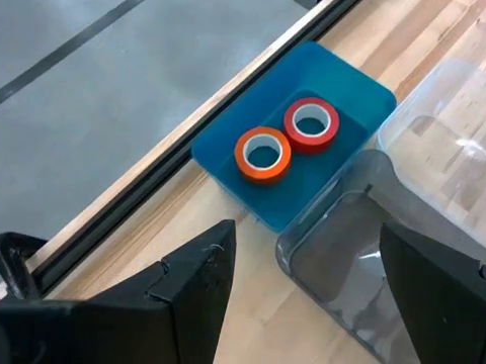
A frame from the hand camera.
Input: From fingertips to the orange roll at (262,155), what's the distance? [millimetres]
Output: about 265 mm
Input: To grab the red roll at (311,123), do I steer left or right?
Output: right
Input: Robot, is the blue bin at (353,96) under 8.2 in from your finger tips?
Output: no
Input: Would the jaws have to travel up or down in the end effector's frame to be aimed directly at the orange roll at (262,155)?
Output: down
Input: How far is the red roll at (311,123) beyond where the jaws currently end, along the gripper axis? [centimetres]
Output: about 29.1 cm
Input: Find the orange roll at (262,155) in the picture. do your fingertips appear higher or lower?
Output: lower
